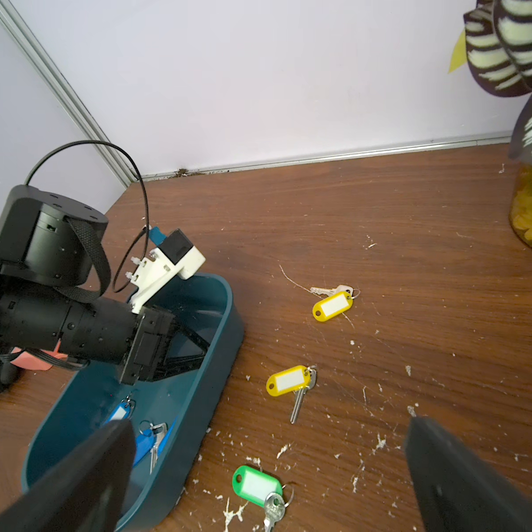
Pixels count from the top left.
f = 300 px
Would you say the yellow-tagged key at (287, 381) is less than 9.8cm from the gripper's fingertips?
No
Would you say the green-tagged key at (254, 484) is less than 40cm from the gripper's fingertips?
Yes
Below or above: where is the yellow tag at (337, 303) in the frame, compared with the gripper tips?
Above
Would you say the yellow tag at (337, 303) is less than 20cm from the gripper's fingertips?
No
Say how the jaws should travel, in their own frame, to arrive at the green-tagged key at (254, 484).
1.0cm left, then 19.8cm down, then 9.8cm forward
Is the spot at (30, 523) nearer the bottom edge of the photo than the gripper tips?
Yes
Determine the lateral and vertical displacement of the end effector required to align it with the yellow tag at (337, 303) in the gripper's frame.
8.6cm right, then 10.6cm down
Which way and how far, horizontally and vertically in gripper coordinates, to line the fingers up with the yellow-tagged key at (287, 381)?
2.4cm right, then 15.7cm down
